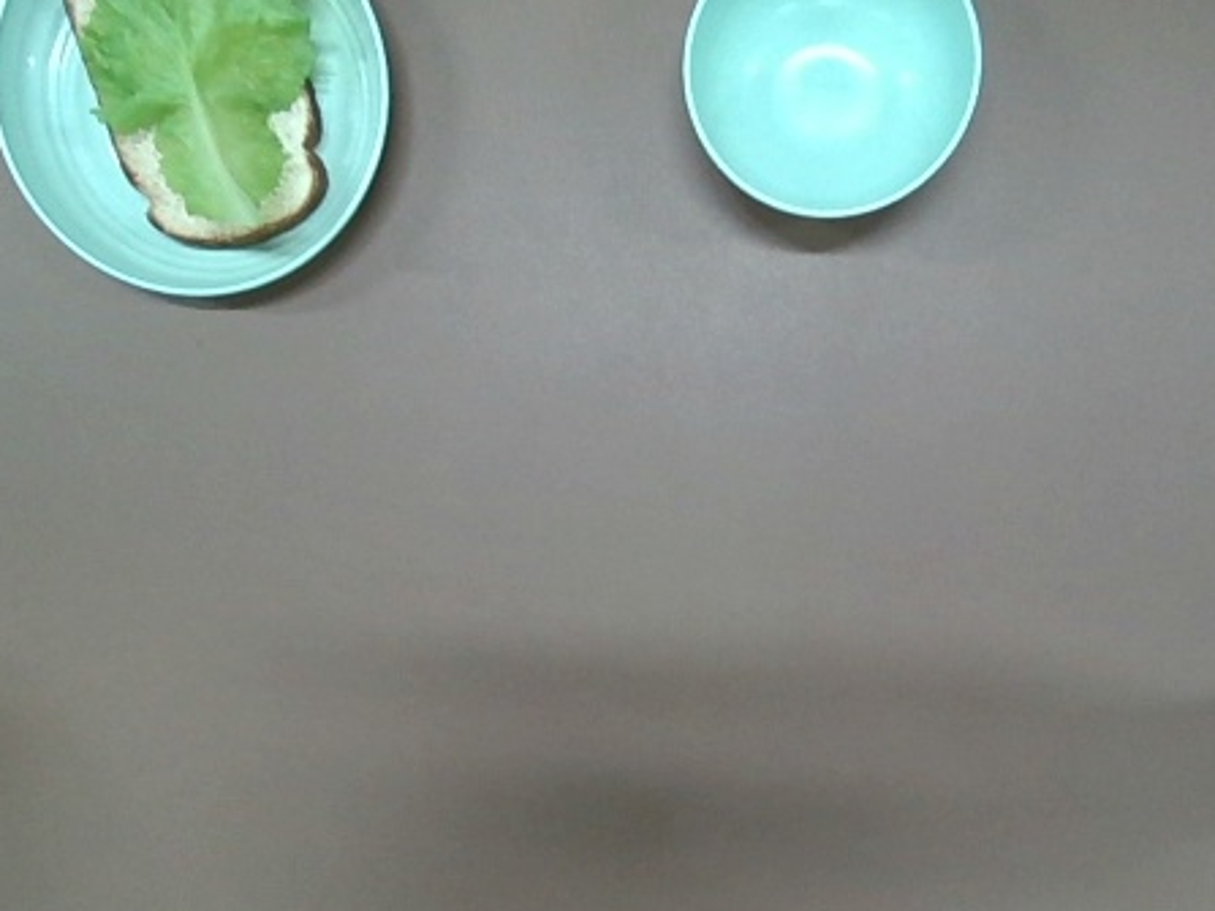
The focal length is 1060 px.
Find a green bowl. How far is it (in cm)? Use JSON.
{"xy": [833, 39], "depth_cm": 51.6}
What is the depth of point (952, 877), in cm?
58.1
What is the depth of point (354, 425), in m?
0.560
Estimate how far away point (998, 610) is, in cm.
56.0
